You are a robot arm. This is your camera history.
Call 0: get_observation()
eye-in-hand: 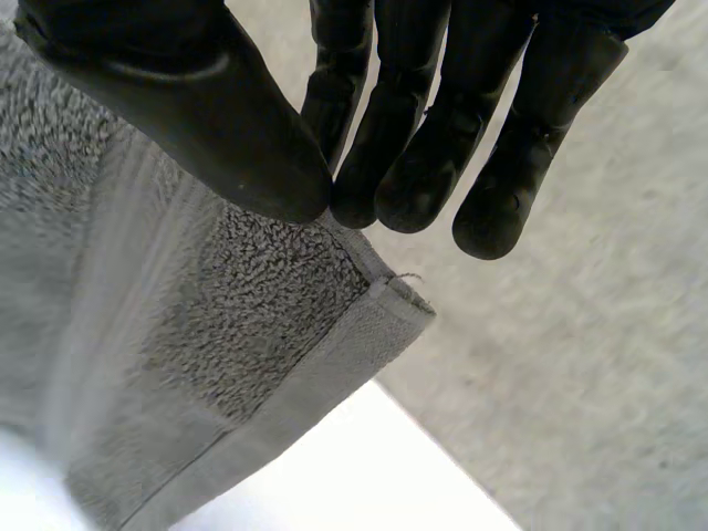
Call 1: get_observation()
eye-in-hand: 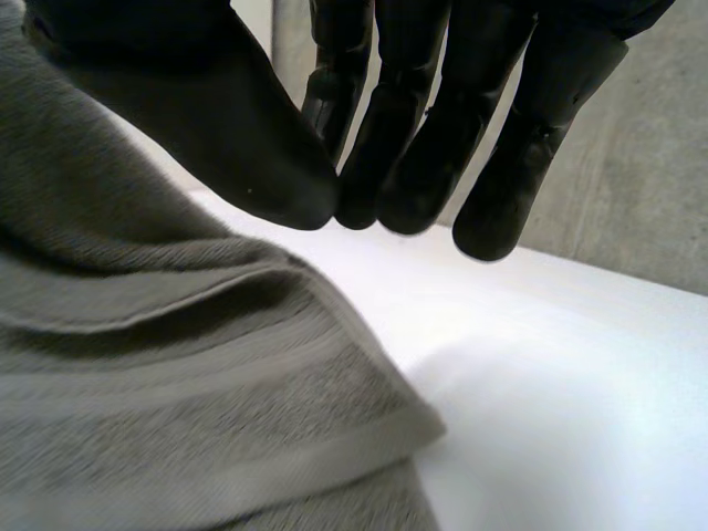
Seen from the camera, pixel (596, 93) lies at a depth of 47.2 centimetres.
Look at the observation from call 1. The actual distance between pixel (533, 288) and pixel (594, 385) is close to 17.4 centimetres.
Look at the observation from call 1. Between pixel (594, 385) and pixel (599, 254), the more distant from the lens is pixel (599, 254).
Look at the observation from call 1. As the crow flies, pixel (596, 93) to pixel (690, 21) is 9.2 centimetres.
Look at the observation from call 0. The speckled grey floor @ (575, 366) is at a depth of 57.0 centimetres.
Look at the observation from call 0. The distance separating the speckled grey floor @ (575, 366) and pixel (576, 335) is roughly 4.2 centimetres.
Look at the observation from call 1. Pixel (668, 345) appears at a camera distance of 34.7 centimetres.
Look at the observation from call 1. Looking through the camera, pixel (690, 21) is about 41.0 centimetres away.
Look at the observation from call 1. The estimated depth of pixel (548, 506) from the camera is 17.9 centimetres.
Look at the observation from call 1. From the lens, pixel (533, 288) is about 43.9 centimetres away.
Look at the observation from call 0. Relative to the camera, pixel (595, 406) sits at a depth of 56.5 centimetres.
